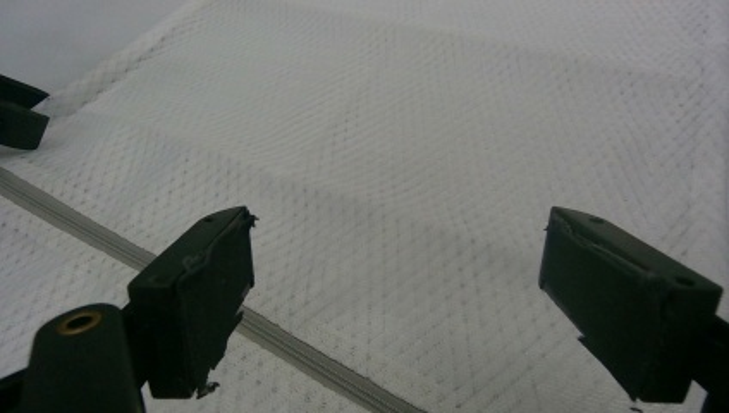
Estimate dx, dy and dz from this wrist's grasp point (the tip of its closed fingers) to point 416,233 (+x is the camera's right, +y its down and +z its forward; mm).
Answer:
(17, 7, 70)

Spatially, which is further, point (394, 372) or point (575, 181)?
point (575, 181)

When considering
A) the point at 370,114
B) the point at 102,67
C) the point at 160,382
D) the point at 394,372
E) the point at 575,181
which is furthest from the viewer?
the point at 102,67

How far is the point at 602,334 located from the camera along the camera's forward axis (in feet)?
0.25

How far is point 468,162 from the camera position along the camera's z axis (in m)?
0.20

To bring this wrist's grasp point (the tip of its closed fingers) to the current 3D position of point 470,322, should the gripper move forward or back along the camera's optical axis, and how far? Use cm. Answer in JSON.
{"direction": "forward", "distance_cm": 4.3}

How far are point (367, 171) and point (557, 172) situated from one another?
101 millimetres

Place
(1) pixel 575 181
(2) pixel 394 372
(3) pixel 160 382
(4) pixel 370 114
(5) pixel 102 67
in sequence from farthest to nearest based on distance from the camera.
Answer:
(5) pixel 102 67 > (4) pixel 370 114 > (1) pixel 575 181 > (2) pixel 394 372 > (3) pixel 160 382

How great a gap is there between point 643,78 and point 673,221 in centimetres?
10.7

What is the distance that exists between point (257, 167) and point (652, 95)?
0.24 m

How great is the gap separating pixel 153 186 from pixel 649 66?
0.31 metres

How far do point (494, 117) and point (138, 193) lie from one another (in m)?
0.21

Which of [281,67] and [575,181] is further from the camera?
[281,67]

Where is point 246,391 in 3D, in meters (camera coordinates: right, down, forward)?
(-0.046, 0.073, 0.146)

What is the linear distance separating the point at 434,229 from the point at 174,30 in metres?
0.28

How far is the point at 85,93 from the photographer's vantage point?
0.27m

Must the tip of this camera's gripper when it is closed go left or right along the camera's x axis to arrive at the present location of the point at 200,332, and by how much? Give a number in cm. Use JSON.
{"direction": "left", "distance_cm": 4.0}

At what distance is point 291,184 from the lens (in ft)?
0.67

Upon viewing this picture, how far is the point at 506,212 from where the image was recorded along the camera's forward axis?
0.607ft

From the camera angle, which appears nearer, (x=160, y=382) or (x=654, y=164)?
(x=160, y=382)

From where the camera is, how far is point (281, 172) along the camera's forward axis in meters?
0.21

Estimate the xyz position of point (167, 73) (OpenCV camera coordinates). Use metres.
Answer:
(-0.146, -0.099, 0.277)

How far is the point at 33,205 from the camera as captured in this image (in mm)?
211

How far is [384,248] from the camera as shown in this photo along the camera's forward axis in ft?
0.59

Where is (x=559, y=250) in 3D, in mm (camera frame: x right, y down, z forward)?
(45, 10, 86)

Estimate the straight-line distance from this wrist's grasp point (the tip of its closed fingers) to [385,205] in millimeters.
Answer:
81

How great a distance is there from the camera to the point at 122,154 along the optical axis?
9.02 inches
